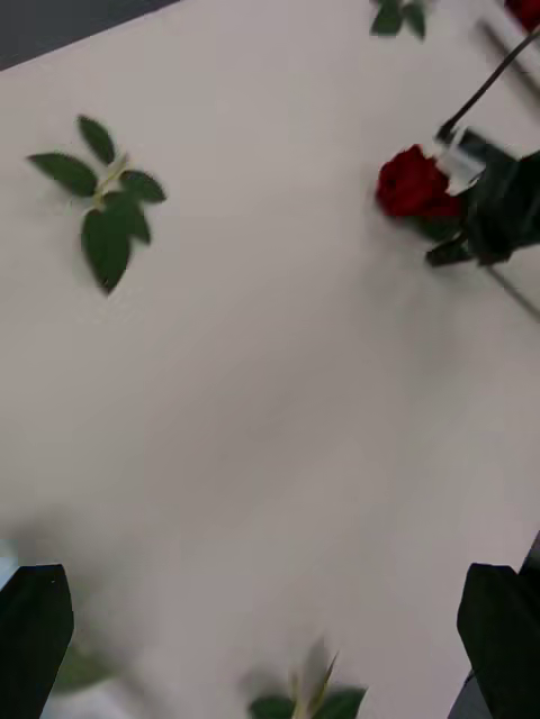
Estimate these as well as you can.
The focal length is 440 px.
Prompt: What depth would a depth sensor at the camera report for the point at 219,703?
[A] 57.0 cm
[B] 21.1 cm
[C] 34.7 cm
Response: C

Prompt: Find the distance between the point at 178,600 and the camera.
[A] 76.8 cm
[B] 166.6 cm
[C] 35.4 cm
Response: C

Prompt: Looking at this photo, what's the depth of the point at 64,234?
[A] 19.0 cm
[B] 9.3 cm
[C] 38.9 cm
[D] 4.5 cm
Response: C

